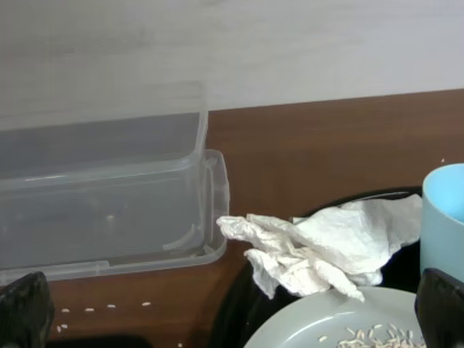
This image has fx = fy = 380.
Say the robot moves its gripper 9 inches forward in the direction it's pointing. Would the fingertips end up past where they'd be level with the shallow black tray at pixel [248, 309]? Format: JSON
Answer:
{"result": true}
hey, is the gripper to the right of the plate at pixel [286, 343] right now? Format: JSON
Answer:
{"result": false}
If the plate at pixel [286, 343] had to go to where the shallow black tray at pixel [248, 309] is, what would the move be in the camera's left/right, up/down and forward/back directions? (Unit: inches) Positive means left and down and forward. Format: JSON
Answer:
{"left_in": 1.0, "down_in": -0.4, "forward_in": 1.2}
